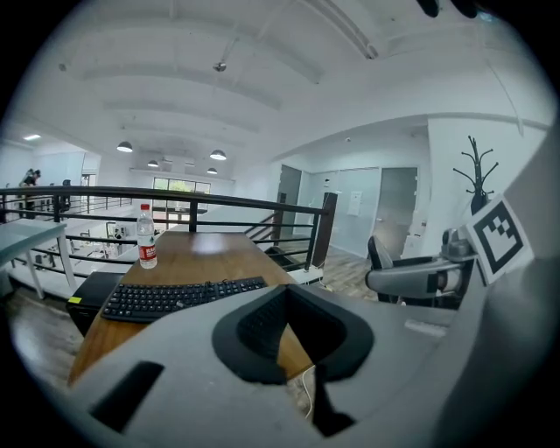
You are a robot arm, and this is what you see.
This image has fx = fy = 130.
The distance between the lens and the spot at (232, 115) is 3.20 metres.
The spot at (374, 127) is at a depth of 1.22 metres.
The vector from the spot at (310, 128) to the spot at (360, 196) has a length of 2.17 metres.
The spot at (383, 127) sits 1.16 metres from the camera.
